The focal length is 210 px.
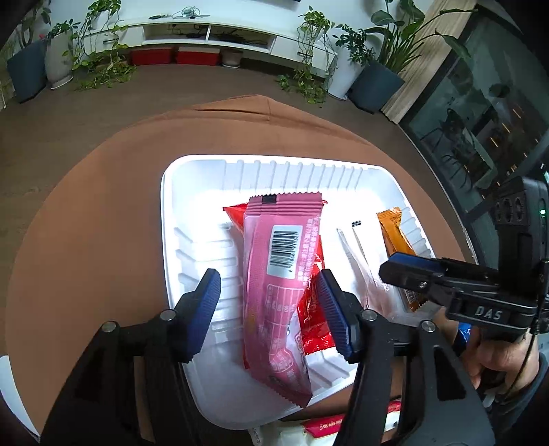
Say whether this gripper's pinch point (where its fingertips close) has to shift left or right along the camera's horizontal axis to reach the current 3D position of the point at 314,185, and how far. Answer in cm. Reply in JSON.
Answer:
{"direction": "right", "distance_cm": 5.1}

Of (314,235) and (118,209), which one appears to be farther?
(118,209)

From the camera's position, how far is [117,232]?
0.470 feet

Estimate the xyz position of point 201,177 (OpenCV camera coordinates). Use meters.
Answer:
(-0.061, -0.040, 0.181)

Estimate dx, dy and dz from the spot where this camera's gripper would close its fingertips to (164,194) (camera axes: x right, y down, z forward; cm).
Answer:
(-7.7, -5.5, 1.1)

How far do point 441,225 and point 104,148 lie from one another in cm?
56.7

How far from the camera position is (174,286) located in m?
0.113

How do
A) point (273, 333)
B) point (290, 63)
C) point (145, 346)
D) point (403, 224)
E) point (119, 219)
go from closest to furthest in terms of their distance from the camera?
point (145, 346) < point (273, 333) < point (119, 219) < point (403, 224) < point (290, 63)

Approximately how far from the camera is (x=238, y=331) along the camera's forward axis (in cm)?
14.2

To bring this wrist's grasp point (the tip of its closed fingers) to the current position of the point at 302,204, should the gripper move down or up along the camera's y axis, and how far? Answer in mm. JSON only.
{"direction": "up", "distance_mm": 44}

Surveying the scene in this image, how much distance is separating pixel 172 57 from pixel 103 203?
5.669 feet

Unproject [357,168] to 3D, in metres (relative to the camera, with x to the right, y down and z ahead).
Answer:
(0.105, -0.064, 0.233)

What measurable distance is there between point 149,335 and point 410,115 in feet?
8.976

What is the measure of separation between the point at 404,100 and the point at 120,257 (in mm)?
2522

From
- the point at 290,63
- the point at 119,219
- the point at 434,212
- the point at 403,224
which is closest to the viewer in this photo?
the point at 119,219

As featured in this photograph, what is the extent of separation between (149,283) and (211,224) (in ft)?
0.246

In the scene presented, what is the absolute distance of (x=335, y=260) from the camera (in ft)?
0.674

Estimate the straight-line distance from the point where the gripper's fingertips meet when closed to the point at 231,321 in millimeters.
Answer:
50

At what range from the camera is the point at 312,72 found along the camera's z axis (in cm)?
144.1

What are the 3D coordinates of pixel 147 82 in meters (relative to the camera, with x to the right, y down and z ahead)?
(-0.805, -0.915, 0.996)

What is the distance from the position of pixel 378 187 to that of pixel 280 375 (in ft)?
0.832

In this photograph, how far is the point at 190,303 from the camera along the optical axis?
0.084 meters

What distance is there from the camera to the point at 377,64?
1277 mm

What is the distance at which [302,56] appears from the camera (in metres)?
1.261

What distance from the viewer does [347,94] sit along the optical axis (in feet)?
5.672

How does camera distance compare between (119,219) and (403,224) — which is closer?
(119,219)

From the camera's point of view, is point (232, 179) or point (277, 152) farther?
point (277, 152)
